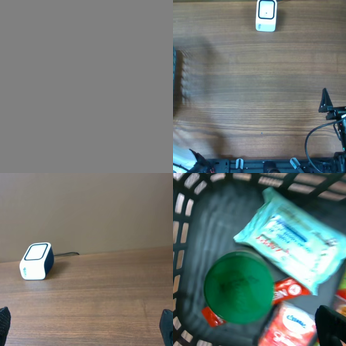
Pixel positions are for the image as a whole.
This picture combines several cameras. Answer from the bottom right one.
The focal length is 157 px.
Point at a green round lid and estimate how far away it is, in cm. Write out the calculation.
Pixel: (237, 288)
Edge pixels: (203, 287), (273, 287)
Span in the image = 273 − 203 = 70 px
True span ≈ 6.3 cm
Depth = focal length × true span ÷ span in the image = 157 × 6.3 ÷ 70 = 14.1 cm
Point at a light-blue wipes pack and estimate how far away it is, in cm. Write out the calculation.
Pixel: (296, 236)
Edge pixels: (254, 216), (337, 269)
Span in the image = √((337 − 254)² + (269 − 216)²) = 98 px
True span ≈ 12.0 cm
Depth = focal length × true span ÷ span in the image = 157 × 12.0 ÷ 98 = 19.2 cm
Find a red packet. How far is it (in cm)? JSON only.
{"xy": [293, 324], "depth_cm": 20.5}
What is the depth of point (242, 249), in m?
0.22
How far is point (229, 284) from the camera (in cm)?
14.1
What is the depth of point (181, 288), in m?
0.23
